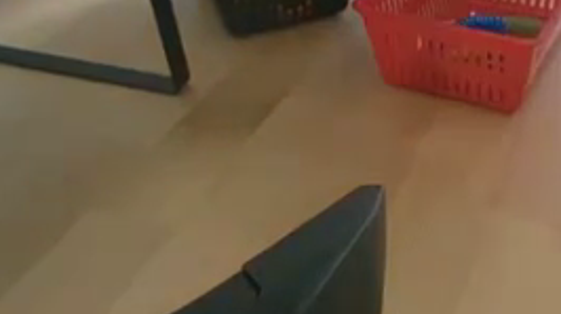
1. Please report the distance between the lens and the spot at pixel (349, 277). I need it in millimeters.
81 mm
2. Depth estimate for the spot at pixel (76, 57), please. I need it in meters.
0.498 m
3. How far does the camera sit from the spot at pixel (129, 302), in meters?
0.322 m
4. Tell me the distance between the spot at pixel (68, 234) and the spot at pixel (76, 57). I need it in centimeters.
17.5 cm
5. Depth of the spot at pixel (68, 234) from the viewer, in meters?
0.362 m
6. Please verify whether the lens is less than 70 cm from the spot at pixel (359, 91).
Yes
